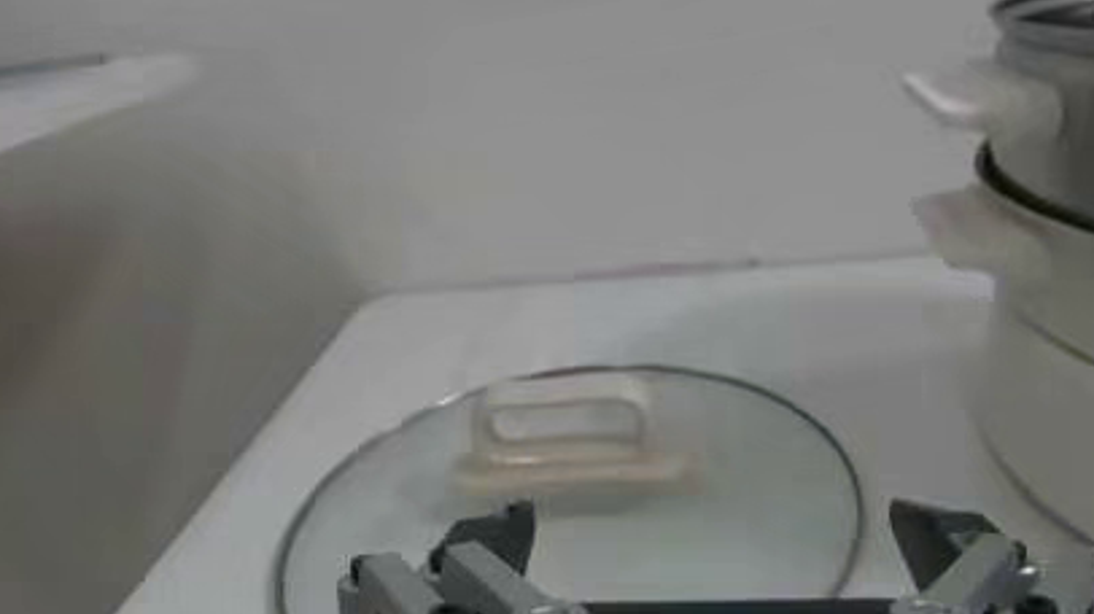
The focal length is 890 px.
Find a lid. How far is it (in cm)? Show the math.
Pixel: (688, 478)
Opposite edges: (280, 560), (844, 455)
Apparent size = sqrt((844 - 280)^2 + (560 - 455)^2) = 574 px
Real size: about 28.8 cm
Depth = focal length * real size / apparent size = 890 * 28.8 / 574 = 44.7 cm
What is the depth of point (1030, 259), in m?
0.361
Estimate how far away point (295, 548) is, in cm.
43.3
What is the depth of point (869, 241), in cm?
72.0
